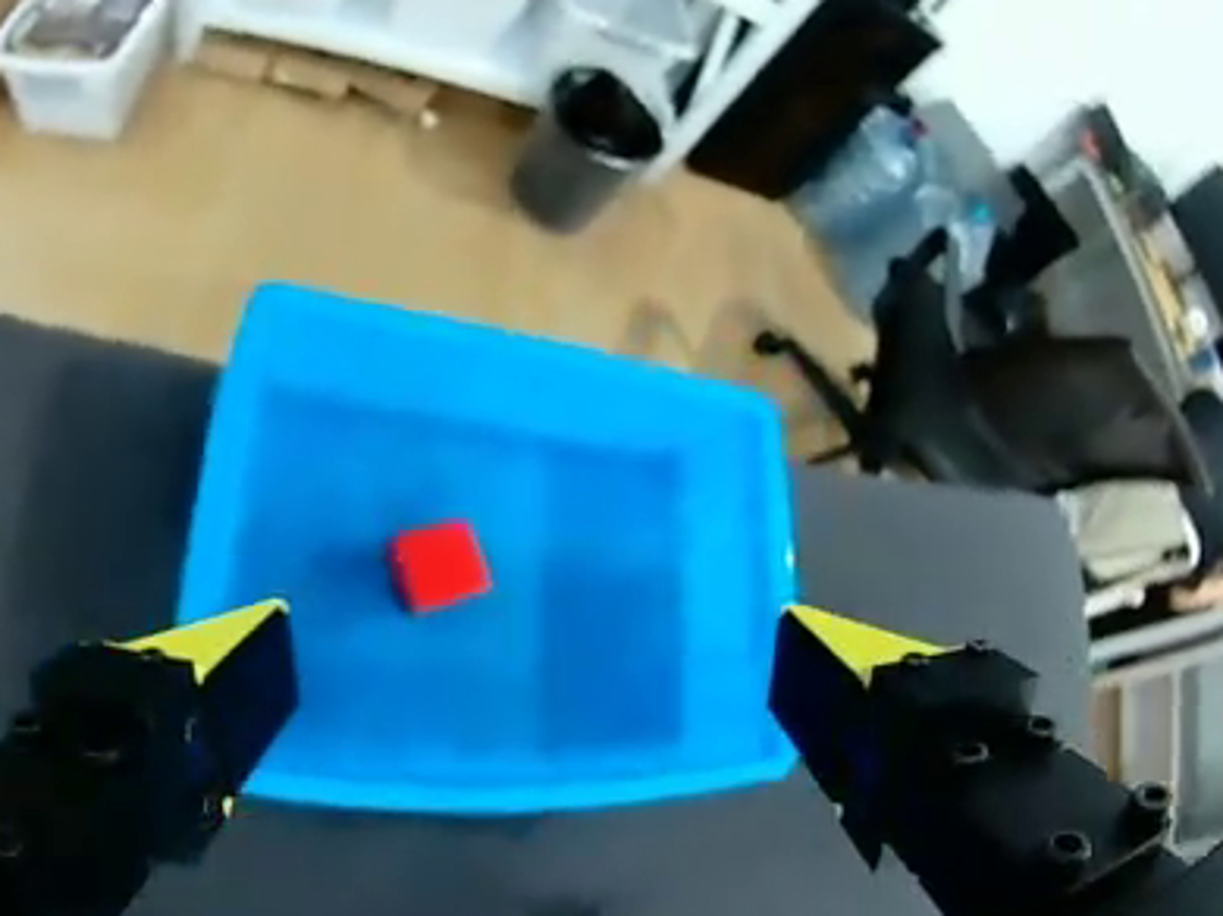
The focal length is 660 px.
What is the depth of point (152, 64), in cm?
109.6
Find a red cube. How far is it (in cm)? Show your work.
Location: (437, 559)
Edges: (396, 577), (481, 556)
Size in pixels = sqrt((481 - 396)^2 + (577 - 556)^2) = 88 px
Physical size ≈ 3.4 cm
Distance = focal length * physical size / size in pixels = 660 * 3.4 / 88 = 25.5 cm
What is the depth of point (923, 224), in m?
1.454
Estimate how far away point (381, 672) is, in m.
0.242
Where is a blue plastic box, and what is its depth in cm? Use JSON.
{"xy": [619, 487], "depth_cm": 31.9}
